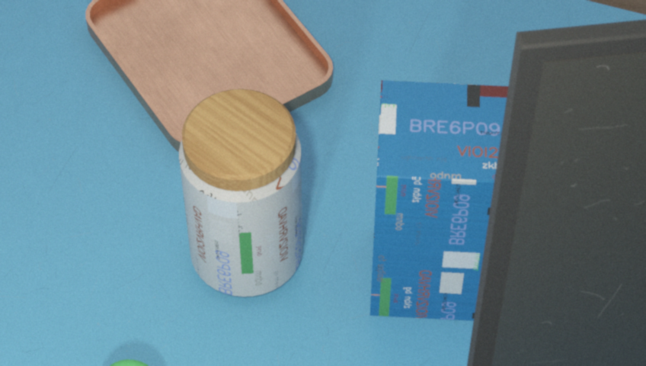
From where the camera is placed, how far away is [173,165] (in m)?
1.101

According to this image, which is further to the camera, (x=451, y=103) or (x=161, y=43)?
(x=161, y=43)

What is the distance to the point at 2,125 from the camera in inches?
44.11

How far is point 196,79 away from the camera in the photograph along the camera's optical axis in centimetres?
114.0

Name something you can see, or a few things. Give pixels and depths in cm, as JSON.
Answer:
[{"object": "box", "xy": [433, 196], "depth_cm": 92.5}, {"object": "tray", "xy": [207, 53], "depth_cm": 115.3}]

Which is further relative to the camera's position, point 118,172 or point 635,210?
point 118,172

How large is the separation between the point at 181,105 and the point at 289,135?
190 mm

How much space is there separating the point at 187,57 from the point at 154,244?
153 millimetres

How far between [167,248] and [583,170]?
47.5 cm

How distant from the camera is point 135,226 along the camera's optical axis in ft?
3.522

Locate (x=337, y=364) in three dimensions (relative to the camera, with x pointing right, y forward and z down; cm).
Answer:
(0.9, 101.5, 11.1)

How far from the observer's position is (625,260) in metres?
0.694

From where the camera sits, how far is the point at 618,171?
0.639 metres

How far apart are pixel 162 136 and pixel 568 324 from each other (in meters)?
0.449

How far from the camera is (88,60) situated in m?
1.153

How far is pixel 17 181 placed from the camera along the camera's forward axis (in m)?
1.094

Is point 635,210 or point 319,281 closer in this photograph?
point 635,210

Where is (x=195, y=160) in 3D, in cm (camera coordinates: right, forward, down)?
(-7.3, 94.5, -1.3)
